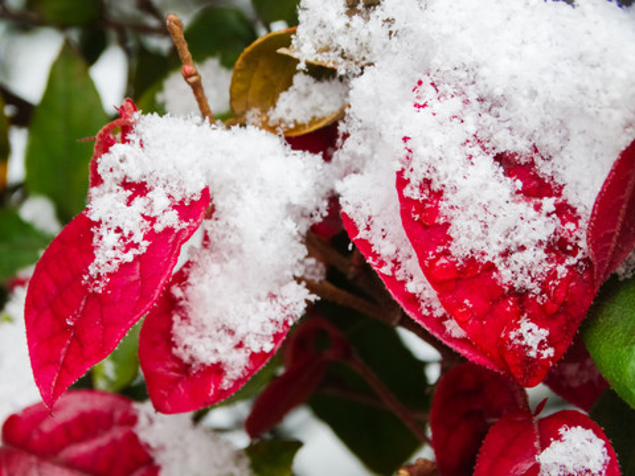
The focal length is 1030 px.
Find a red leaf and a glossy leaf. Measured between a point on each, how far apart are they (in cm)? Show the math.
Red leaf: pixel (78, 298), depth: about 18.0 cm
Glossy leaf: pixel (495, 298), depth: about 17.1 cm
Offset across the image: about 7.1 cm
Depth offset = 18.0 - 17.1 = 0.9 cm
Straight-line distance = sqrt(offset across the image^2 + depth offset^2) = sqrt(7.1^2 + 0.9^2) = 7.2 cm
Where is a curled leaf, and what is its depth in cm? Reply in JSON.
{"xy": [180, 373], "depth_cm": 19.2}
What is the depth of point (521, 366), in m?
0.171
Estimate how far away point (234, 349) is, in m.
0.190
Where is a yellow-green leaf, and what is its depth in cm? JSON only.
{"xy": [271, 83], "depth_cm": 20.1}
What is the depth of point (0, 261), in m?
0.263
